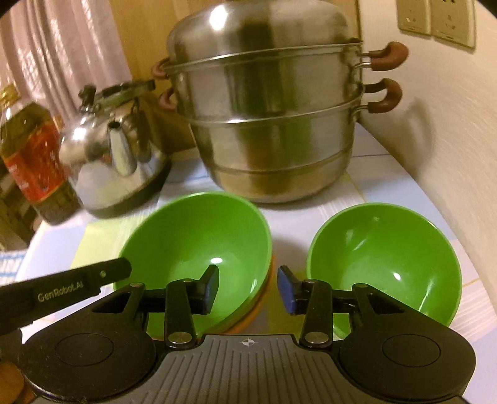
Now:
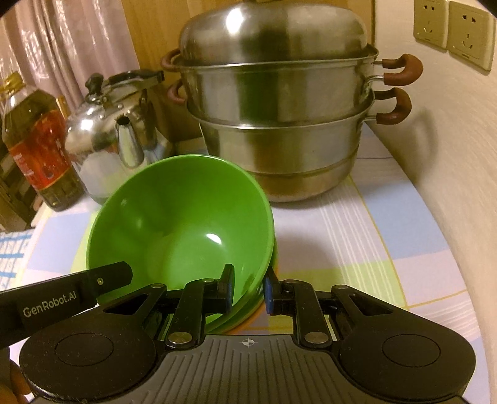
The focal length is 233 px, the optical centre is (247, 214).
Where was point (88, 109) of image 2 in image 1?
[81, 119]
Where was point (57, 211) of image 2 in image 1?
[53, 225]
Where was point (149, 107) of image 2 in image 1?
[141, 116]
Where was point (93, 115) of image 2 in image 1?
[86, 124]
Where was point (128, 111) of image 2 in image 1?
[120, 119]
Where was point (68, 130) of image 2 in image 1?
[62, 140]
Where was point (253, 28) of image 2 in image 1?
[236, 20]
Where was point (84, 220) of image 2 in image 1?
[79, 232]
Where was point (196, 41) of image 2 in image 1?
[183, 39]
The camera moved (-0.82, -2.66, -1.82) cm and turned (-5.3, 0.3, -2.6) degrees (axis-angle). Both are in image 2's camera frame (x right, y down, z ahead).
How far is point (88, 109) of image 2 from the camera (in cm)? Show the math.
In image 1: (81, 119)
Lens distortion: too large to triangulate
Depth ~ 31.1 cm
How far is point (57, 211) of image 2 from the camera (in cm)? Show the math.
In image 1: (53, 225)
Lens distortion: too large to triangulate
Depth ~ 42.9 cm
